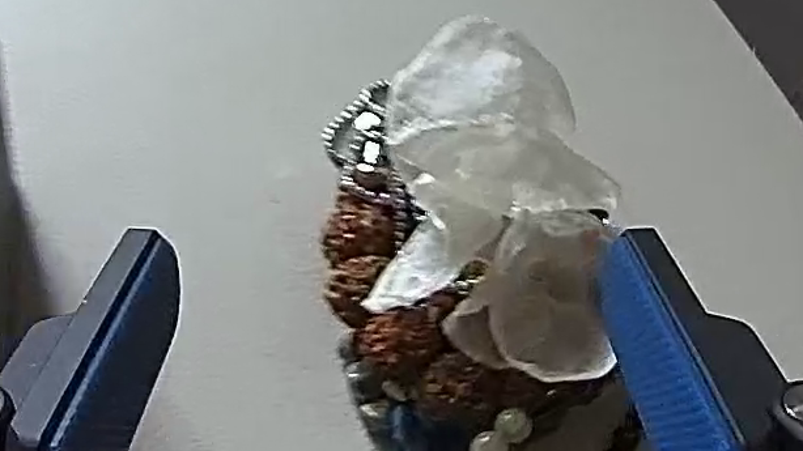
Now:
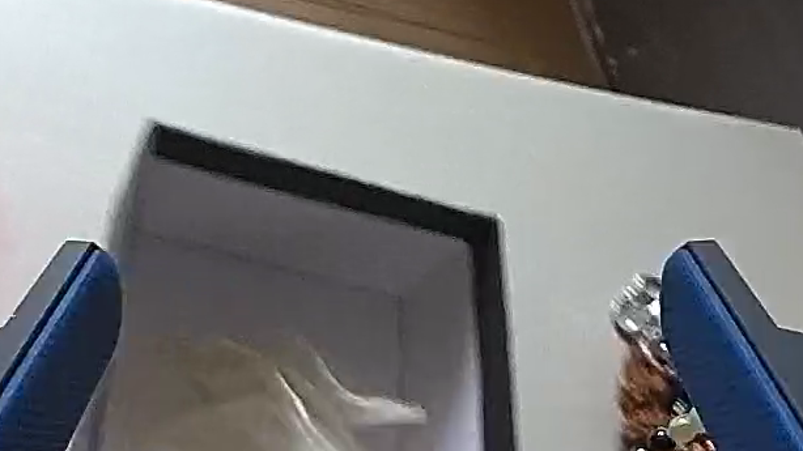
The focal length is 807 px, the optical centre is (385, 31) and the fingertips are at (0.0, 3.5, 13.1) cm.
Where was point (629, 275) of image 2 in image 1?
[359, 88]
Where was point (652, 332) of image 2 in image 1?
[362, 153]
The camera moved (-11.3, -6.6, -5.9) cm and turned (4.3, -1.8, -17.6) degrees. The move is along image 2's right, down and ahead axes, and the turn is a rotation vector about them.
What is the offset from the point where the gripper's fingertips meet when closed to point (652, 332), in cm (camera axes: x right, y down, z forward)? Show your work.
In image 1: (362, 153)
Lens distortion: too large to triangulate
Depth ≈ 29.1 cm
Right of the camera ≈ 10.6 cm
Down from the camera ≈ 11.9 cm
Offset = (right, down, depth) − fingertips = (10.6, 11.9, 29.1) − (0.0, 3.5, 13.1) = (10.6, 8.4, 16.0) cm
Is that point where the fingertips would close? no
